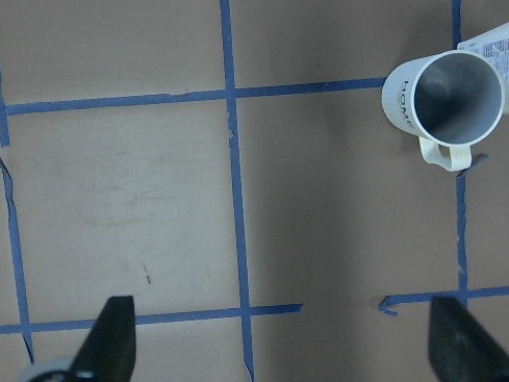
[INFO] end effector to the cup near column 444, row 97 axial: 35.2 cm
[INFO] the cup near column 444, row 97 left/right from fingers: right: 19.6 cm
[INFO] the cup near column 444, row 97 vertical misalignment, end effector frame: up: 5.8 cm
